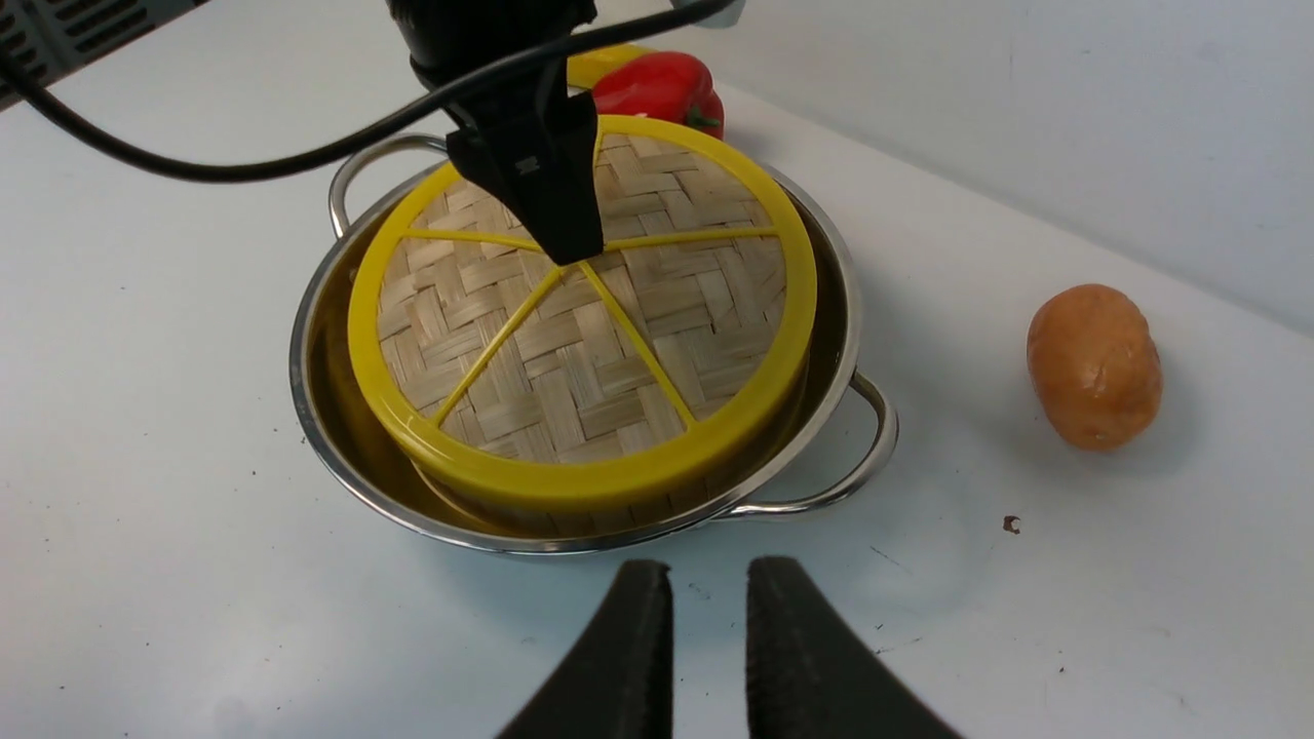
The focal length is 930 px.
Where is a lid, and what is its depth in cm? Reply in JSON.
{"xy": [568, 383], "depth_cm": 41.6}
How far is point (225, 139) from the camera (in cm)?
70.0
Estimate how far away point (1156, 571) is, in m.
0.44
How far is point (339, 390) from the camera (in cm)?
46.2
